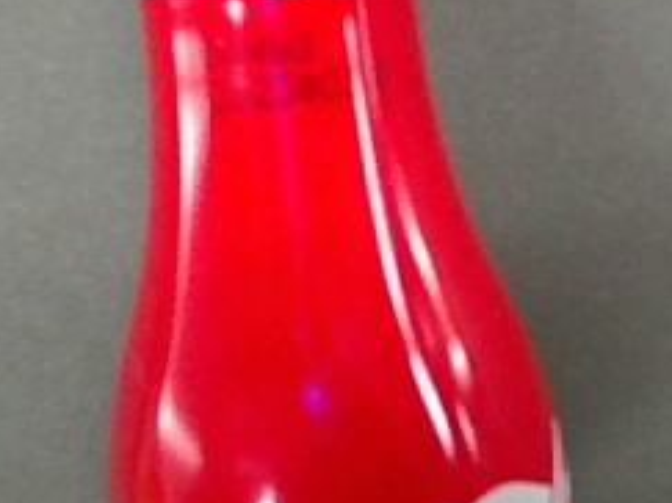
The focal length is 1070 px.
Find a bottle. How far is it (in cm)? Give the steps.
Location: (338, 482)
Opposite edges: (130, 320), (505, 296)
Span in pixels = sqrt((505 - 130)**2 + (320 - 296)**2) = 376 px
True span ~ 3.9 cm
Depth = focal length * true span / span in pixels = 1070 * 3.9 / 376 = 11.1 cm
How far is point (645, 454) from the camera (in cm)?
15.5
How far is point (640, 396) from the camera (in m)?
0.152
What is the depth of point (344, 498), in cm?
10.2
